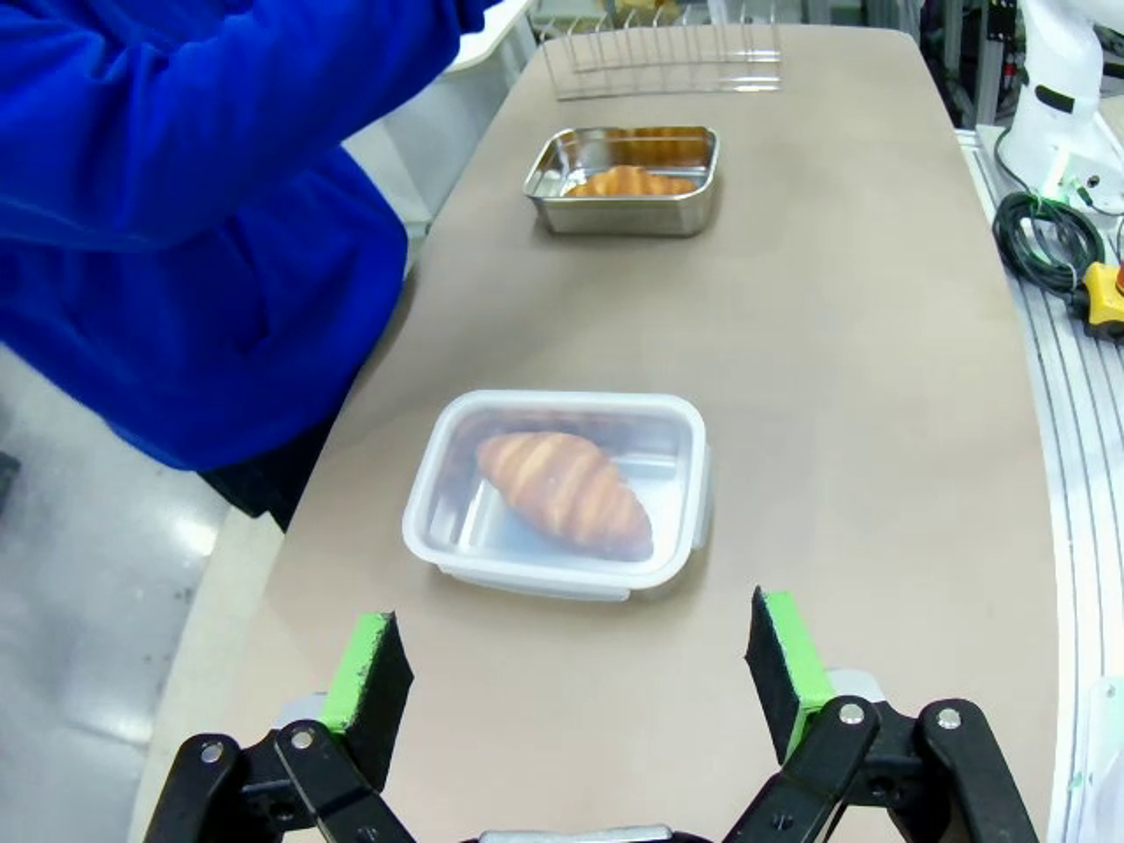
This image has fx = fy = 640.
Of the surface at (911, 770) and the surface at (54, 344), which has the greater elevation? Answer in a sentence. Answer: It's the surface at (911, 770).
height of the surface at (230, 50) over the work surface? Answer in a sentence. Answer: Its height is 34 centimeters.
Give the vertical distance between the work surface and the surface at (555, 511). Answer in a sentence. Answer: It's 4 centimeters up.
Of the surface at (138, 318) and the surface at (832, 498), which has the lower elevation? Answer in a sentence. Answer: It's the surface at (832, 498).
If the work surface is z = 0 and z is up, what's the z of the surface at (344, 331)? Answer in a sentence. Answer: Its height is 5 centimeters.
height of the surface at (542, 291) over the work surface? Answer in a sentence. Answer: It's 0 centimeters up.
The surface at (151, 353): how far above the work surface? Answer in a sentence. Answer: Its height is 17 centimeters.
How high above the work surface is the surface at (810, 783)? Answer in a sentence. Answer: Its height is 31 centimeters.
